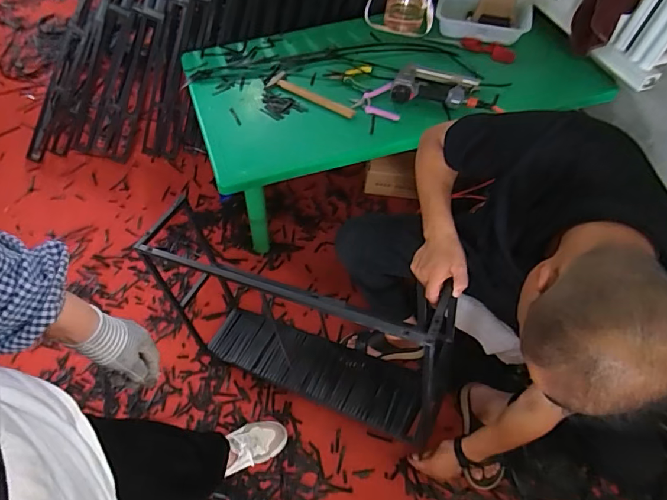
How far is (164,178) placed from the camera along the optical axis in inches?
66.20

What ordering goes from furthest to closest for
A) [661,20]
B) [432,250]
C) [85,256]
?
[85,256], [661,20], [432,250]

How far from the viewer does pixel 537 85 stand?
1300mm

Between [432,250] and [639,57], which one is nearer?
[432,250]

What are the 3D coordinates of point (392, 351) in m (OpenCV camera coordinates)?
(0.165, 0.287, 1.292)

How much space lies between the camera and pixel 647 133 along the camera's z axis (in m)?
1.294

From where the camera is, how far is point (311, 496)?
1.139 meters

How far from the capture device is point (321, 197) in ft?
5.472

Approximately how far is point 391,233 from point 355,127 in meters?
0.336

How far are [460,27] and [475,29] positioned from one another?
4.5cm

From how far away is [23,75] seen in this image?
1.884m

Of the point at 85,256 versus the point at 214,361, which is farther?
the point at 85,256

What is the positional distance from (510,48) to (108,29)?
5.728ft

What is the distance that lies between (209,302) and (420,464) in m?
0.761

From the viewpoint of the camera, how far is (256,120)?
1.227 metres

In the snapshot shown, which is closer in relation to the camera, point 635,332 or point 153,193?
point 635,332

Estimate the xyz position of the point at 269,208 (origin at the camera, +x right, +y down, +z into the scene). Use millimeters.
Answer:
(-234, -149, 1603)

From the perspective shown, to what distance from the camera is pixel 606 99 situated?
1321 millimetres

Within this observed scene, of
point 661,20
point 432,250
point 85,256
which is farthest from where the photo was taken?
point 85,256

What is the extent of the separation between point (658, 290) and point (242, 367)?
1009 millimetres

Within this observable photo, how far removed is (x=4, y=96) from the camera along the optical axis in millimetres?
1798

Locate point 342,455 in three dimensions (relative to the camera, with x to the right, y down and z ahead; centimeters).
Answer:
(2.2, 54.5, 119.3)

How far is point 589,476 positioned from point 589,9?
48.67 inches
